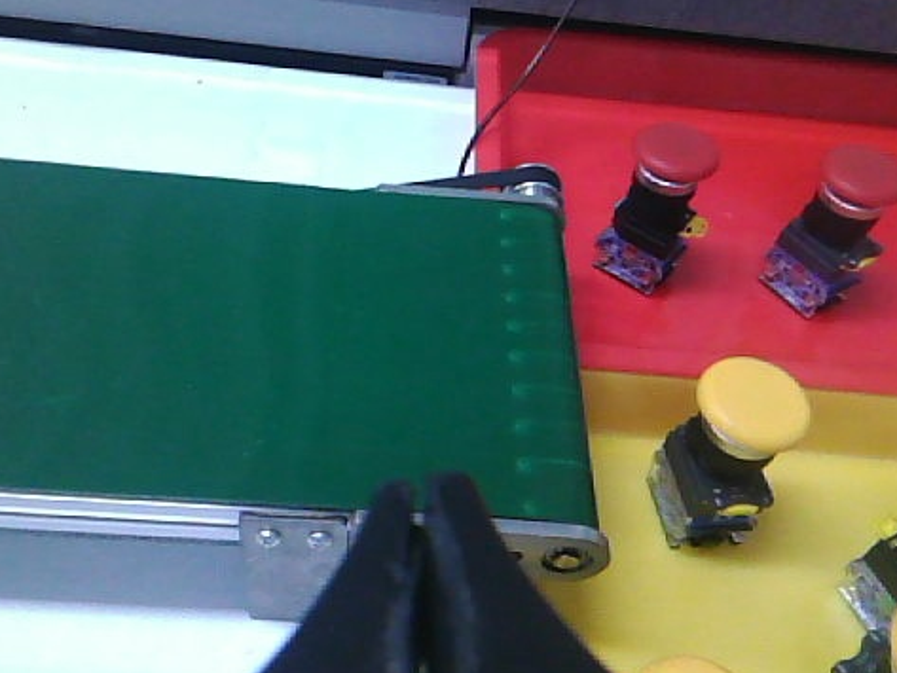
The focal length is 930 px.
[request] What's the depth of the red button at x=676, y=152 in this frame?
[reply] 40.5 centimeters.
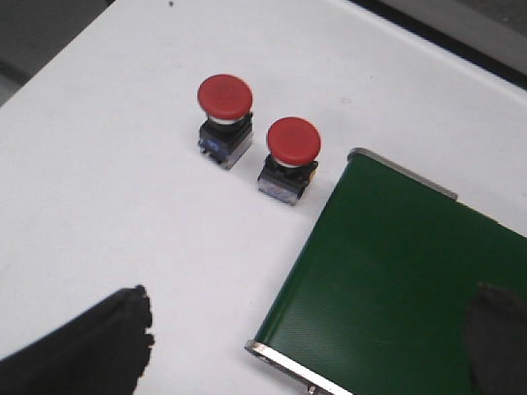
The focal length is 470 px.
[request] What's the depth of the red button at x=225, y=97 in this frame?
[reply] 33.2 centimeters.
